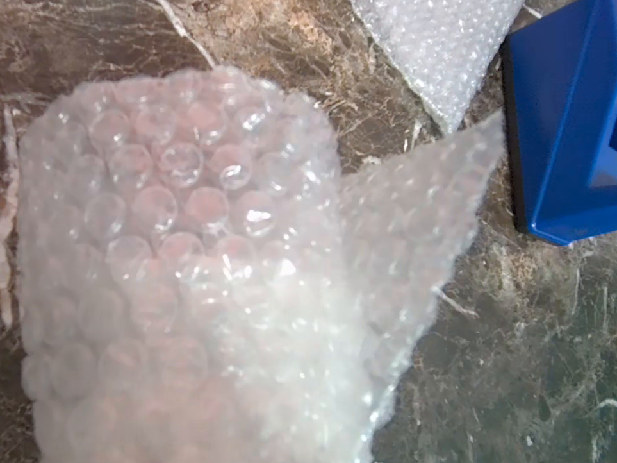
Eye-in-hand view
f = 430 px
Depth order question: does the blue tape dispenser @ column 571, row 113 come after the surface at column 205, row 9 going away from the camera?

yes

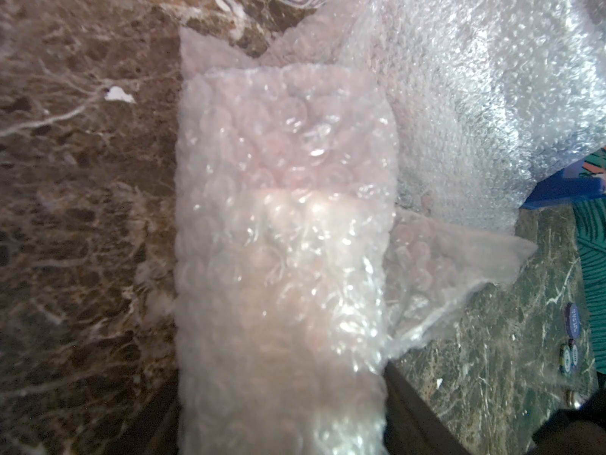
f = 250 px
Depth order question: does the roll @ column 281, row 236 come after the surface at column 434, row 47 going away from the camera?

no

